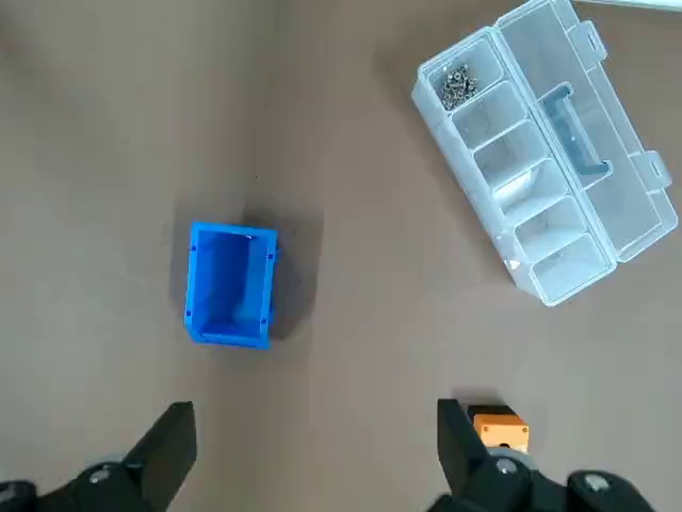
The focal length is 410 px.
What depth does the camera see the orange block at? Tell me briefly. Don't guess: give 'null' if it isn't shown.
The camera is 23.7 inches from the orange block.
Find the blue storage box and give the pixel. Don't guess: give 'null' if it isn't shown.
[230, 283]
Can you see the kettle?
no
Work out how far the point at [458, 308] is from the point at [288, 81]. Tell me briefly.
16.9 inches or so.
